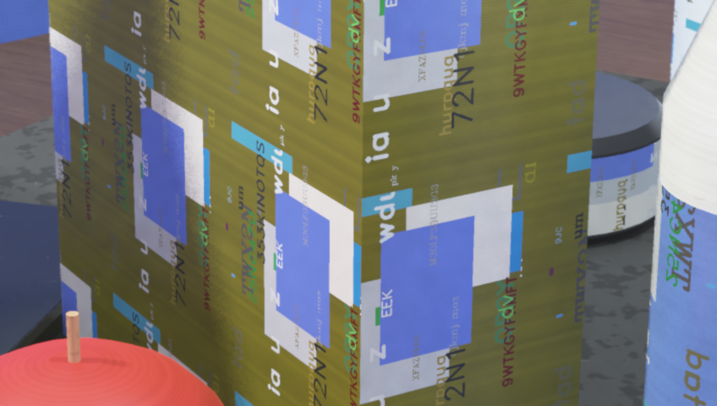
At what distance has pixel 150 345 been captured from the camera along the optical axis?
1.776 feet

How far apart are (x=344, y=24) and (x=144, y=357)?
78 mm

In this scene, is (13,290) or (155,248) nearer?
(155,248)

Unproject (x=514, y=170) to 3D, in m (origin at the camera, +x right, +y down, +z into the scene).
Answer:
(0.033, -0.007, 0.453)

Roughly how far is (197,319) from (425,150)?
0.100 meters

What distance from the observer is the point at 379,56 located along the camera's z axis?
425 mm

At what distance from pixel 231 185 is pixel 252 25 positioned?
0.042 meters

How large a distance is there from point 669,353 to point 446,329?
4.9 cm

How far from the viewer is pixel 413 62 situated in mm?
430

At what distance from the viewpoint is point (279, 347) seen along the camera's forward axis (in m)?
0.478

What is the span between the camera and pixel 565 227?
0.465 meters

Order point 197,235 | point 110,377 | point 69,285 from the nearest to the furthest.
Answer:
point 110,377 < point 197,235 < point 69,285

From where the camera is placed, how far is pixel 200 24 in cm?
48.3

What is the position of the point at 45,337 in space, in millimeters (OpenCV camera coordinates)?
(-86, 37, 583)

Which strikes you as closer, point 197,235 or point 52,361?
point 52,361

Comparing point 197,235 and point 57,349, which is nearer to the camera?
point 57,349

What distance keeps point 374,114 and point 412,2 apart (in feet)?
0.078

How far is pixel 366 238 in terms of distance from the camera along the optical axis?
438 mm

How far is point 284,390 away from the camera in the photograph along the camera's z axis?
48.0 centimetres

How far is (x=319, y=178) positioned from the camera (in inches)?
17.64

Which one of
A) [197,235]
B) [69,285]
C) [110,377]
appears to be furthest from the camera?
[69,285]

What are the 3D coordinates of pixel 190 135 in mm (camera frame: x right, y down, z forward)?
(-39, -16, 498)

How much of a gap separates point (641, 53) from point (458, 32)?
3.622m
